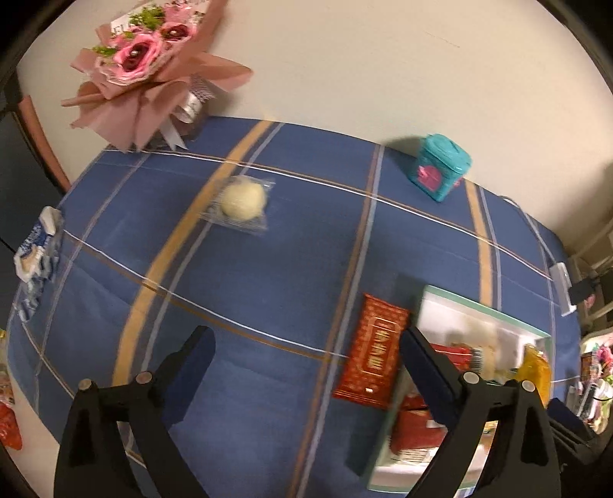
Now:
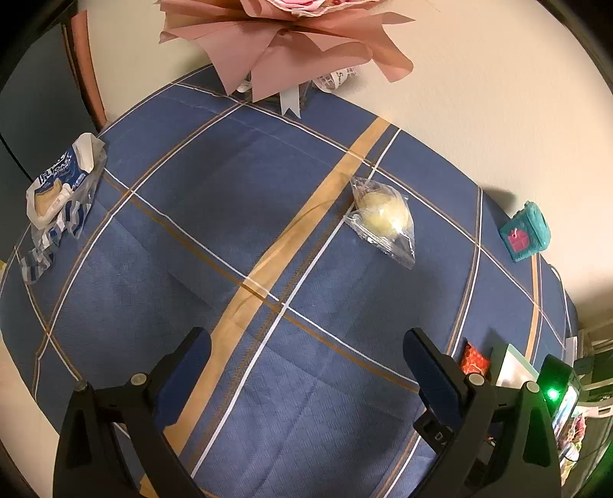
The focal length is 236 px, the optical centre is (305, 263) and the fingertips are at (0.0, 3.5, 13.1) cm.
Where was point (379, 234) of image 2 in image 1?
[234, 217]
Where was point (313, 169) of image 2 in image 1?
[194, 186]
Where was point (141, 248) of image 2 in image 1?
[88, 277]
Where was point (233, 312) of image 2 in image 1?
[139, 304]
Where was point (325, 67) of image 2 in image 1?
[169, 107]
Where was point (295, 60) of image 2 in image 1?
[156, 110]
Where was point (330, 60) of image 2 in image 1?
[172, 101]
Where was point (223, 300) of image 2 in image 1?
[133, 298]
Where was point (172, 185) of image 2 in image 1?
[103, 228]
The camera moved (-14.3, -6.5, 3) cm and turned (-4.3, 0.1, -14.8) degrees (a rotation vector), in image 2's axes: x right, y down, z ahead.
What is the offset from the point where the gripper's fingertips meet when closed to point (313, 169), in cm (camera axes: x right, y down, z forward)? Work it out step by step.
Match in image 1: (194, 186)
Lens distortion: too large to triangulate
Depth ≈ 27.9 cm
Right of the camera ≈ 1.1 cm
Down from the camera ≈ -11.7 cm
From the fingertips = (right, down, depth) − fingertips = (1.1, -11.7, 27.9) − (0.0, 3.5, 13.1) = (1.1, -15.2, 14.8) cm
Between the fingers? no
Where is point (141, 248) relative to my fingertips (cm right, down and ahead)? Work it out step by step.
Match in image 1: (88, 277)
Lens distortion: too large to triangulate
Depth ≈ 20.5 cm
Right of the camera ≈ -17.3 cm
Down from the camera ≈ -1.5 cm
From the fingertips = (right, down, depth) − fingertips = (-17.3, -1.5, 20.5) − (0.0, 3.5, 13.1) = (-17.3, -5.0, 7.4) cm
Between the fingers? no
